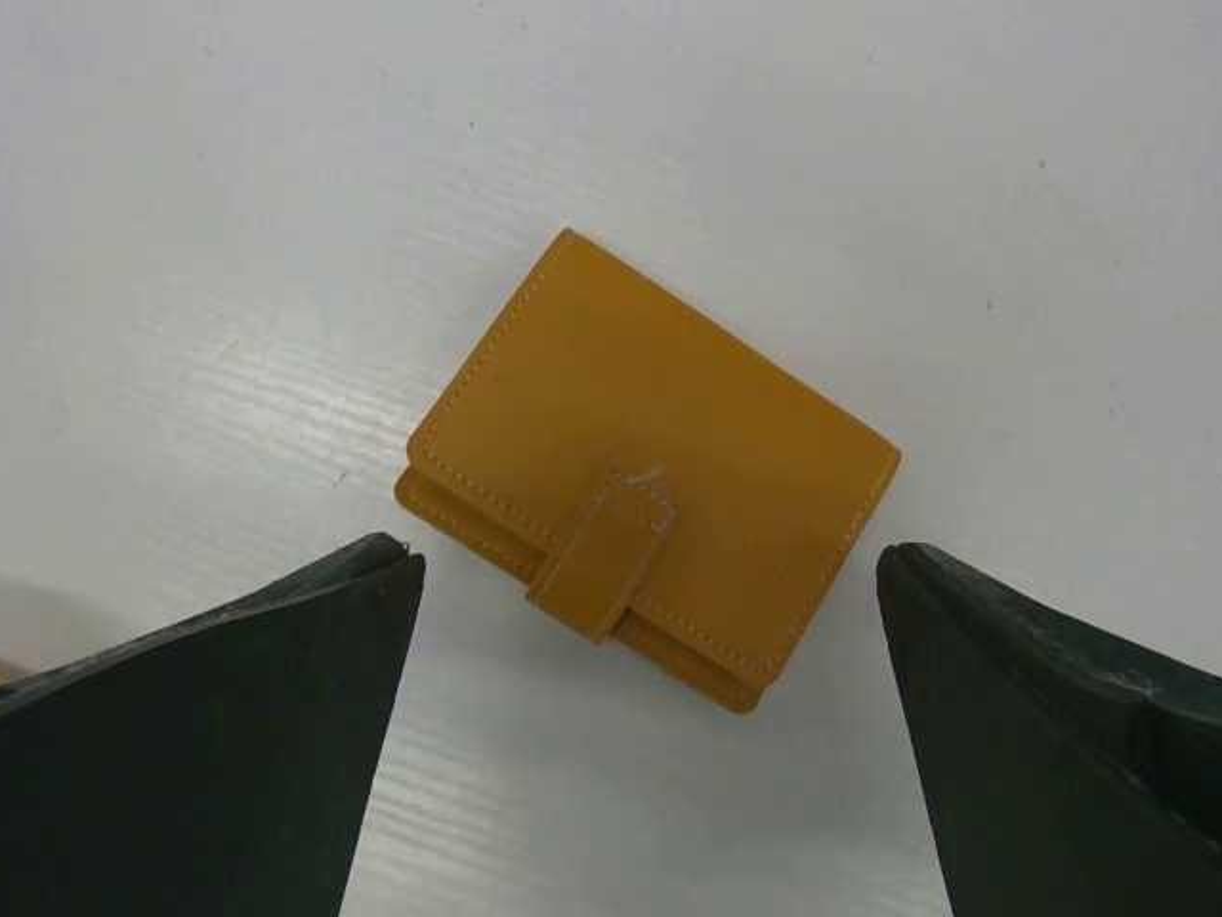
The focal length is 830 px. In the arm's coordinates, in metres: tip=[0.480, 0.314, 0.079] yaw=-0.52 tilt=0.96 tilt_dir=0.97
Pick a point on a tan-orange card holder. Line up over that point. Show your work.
Tan-orange card holder: at (634, 467)
Where the gripper would land: (626, 549)
Gap right in the picture ≈ 0.002 m
Gap up in the picture ≈ 0.018 m
Picture right, in the arm's axes = (cos(yaw), sin(yaw)) = (cos(-0.52), sin(-0.52)) = (0.868, -0.497)
Picture up, in the arm's axes = (-sin(yaw), cos(yaw)) = (0.497, 0.868)
Move = gap right × picture right + gap up × picture up = 0.002 × (0.868, -0.497) + 0.018 × (0.497, 0.868) = (0.011, 0.015) m
Goal = tip + move = (0.480, 0.314) + (0.011, 0.015) = (0.491, 0.329) m
Length of the move = √(0.011² + 0.015²) = 0.019 m
Lined up before the move (within 0.02 m)? 0.019 < 0.02, so yes
